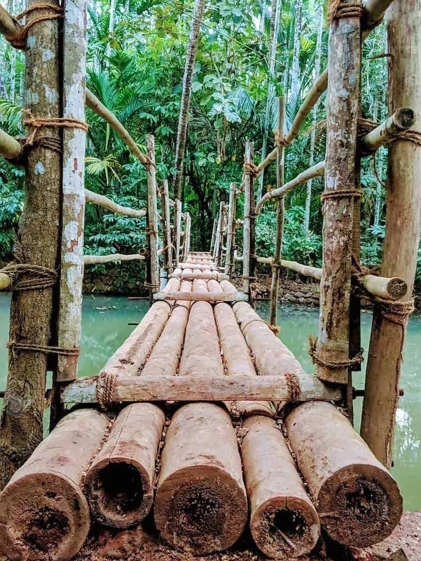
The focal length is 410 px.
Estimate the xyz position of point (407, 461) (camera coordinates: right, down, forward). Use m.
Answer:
(1.63, 1.50, 3.38)

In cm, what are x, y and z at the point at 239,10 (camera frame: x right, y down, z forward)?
(46, -427, 643)

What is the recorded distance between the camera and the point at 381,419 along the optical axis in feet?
4.28

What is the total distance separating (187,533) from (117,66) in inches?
396

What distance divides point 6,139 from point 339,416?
4.09 feet

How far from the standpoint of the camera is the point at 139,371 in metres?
1.58

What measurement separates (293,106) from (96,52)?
4.74 meters

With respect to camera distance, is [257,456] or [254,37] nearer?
[257,456]

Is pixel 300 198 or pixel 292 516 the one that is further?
pixel 300 198

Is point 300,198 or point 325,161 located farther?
point 300,198

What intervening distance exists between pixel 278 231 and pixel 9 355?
2027 mm

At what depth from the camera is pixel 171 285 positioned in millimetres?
3896

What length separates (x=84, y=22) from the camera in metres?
1.32

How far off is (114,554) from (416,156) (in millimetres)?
1328

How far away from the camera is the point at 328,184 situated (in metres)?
1.32

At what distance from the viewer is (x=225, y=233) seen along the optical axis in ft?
25.6

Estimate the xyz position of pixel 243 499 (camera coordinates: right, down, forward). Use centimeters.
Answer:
(7, 49, 90)

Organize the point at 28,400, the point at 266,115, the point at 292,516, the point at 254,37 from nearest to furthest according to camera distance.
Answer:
the point at 292,516 < the point at 28,400 < the point at 254,37 < the point at 266,115

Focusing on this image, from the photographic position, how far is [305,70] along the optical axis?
35.9 ft

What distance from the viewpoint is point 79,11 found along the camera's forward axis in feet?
4.25

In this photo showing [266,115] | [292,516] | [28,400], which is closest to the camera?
[292,516]

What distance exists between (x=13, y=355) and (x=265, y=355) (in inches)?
38.3

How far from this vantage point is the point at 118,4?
10977 millimetres
